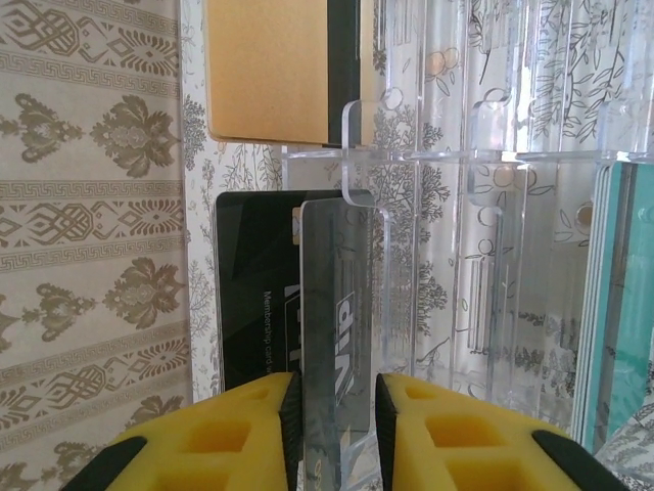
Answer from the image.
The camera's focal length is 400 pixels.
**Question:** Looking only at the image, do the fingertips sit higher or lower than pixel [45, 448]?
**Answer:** higher

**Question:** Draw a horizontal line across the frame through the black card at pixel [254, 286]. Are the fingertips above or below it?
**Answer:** below

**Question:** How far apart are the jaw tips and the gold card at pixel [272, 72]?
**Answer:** 84 millimetres

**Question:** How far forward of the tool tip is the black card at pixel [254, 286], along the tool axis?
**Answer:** 27 millimetres

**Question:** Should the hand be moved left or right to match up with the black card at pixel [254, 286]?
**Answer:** left

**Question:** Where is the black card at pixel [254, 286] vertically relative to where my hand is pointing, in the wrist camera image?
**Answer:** up: 12 millimetres

